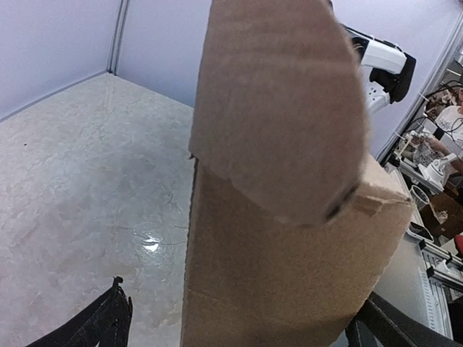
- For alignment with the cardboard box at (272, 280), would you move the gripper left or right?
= right
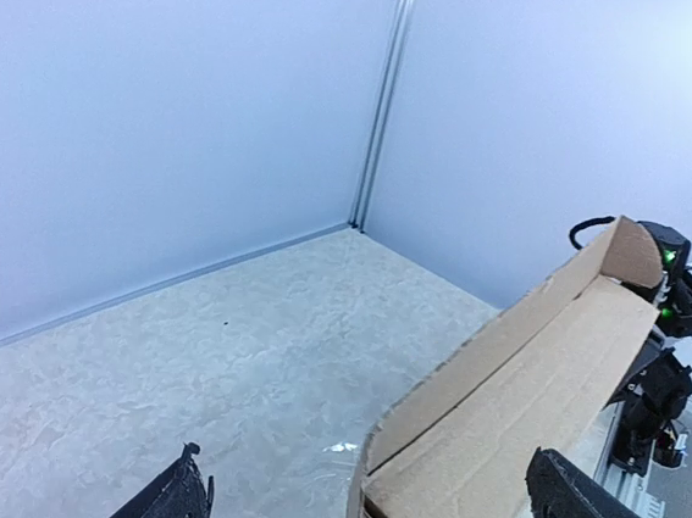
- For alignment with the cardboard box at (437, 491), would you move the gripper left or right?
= right
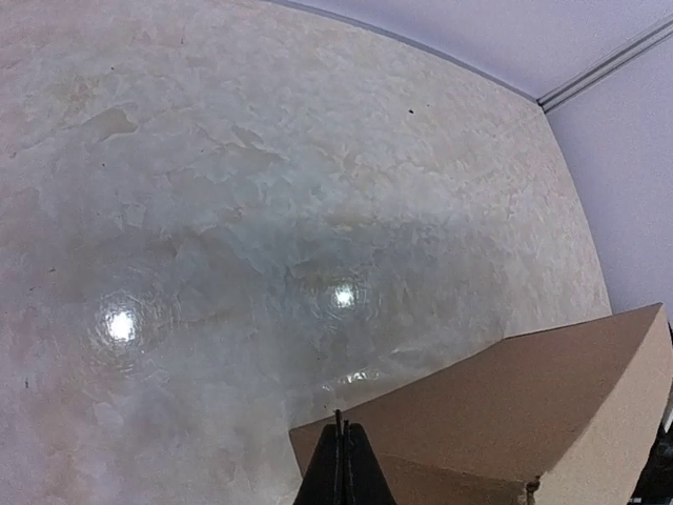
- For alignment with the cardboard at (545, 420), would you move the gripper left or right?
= right
